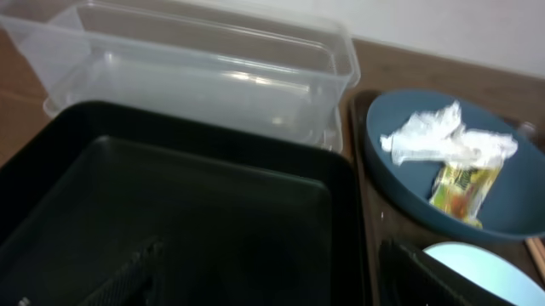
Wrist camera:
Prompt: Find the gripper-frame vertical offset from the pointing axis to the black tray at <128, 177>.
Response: 59 mm down

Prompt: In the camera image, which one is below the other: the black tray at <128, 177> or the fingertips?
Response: The fingertips

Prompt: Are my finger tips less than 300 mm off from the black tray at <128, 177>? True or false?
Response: True

